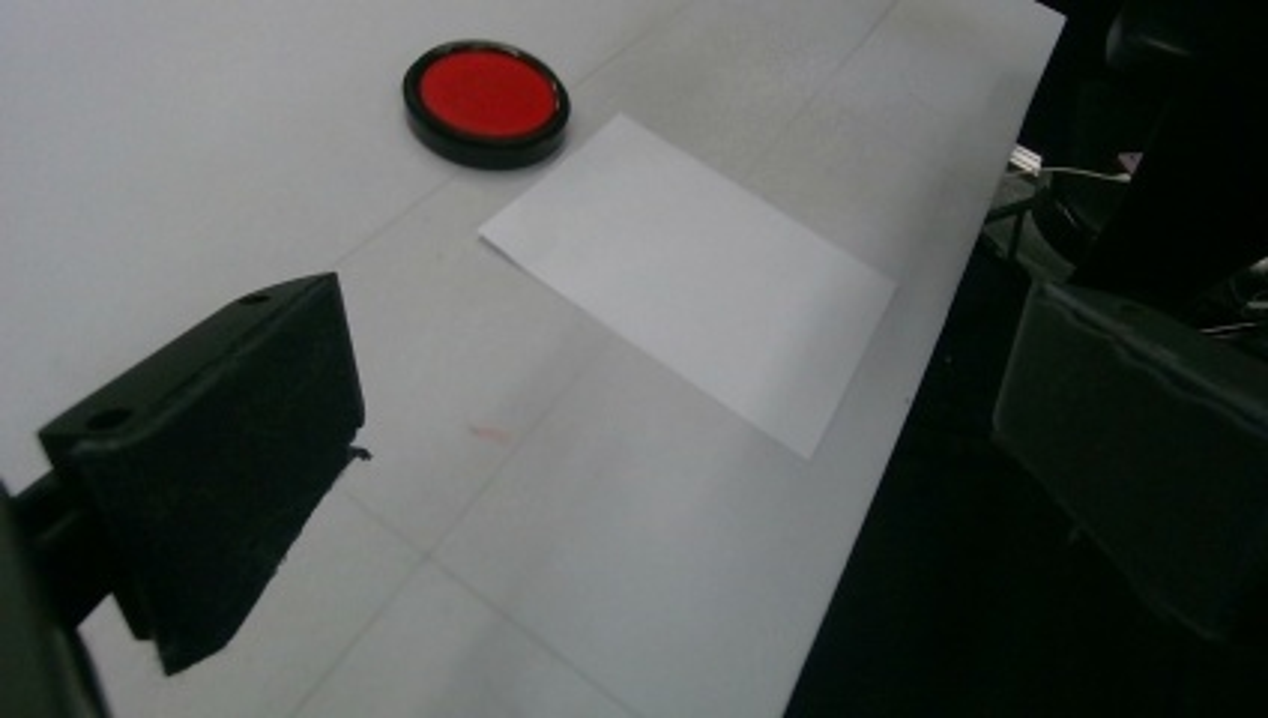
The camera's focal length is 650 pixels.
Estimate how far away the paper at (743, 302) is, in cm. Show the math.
Physical span ≈ 14.7 cm
Edges: (548, 176), (852, 372)
Apparent span = √((852 − 548)² + (372 − 176)²) = 362 px
Distance = focal length × physical span ÷ apparent span = 650 × 14.7 ÷ 362 = 26.4 cm
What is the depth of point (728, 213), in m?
0.285
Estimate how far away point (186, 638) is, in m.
0.061
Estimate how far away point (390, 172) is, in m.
0.254
